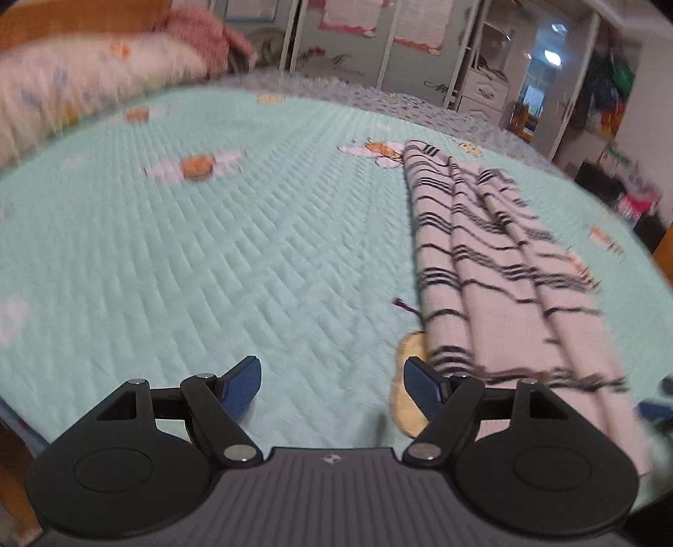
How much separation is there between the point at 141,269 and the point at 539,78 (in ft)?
11.333

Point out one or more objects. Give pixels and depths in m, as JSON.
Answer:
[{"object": "striped sweater", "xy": [496, 269], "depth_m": 0.257}, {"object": "quilted bed", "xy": [210, 253], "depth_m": 0.241}]

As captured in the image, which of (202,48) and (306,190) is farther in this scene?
(202,48)

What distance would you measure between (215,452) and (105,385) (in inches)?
5.23

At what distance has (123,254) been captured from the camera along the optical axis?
22.0 centimetres

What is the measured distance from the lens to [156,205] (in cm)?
28.2

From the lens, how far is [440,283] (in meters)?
0.237

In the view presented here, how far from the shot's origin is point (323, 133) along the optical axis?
0.548m

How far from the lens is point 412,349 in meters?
0.207

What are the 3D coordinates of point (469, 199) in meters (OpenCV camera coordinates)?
(0.172, -0.108, 0.357)

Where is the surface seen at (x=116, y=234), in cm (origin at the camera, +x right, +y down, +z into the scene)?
(-19.8, -4.7, 23.7)

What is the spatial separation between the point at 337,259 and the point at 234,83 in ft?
3.328

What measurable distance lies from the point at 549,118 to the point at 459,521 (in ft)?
10.537

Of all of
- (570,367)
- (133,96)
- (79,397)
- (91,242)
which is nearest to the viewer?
(79,397)

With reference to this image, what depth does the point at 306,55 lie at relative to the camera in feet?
6.104

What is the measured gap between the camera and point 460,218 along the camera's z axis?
1.010ft

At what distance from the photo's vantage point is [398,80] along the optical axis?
194.2cm

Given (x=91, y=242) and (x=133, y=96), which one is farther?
(x=133, y=96)
